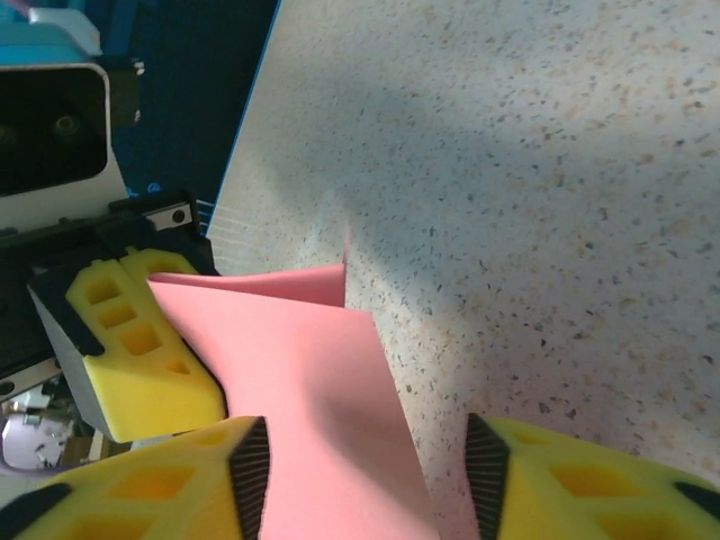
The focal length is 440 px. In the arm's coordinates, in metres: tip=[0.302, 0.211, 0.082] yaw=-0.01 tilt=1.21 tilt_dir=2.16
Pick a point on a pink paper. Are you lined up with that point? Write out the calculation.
Pink paper: at (298, 362)
Going straight down, the gripper lands at: (374, 438)
Offset right in the picture ≈ -0.008 m
Offset up in the picture ≈ 0.016 m
Picture right, in the arm's axes = (cos(yaw), sin(yaw)) = (cos(-0.01), sin(-0.01)) = (1.000, -0.010)
Picture up, in the arm's axes = (-sin(yaw), cos(yaw)) = (0.010, 1.000)
Move = offset right · picture right + offset up · picture up = -0.008 · (1.000, -0.010) + 0.016 · (0.010, 1.000) = (-0.008, 0.016) m
New position = tip + move = (0.302, 0.211) + (-0.008, 0.016) = (0.294, 0.227) m
Distance to move = √((-0.008)² + 0.016²) = 0.018 m
Lined up (within 0.02 m)? 0.018 < 0.02, so yes
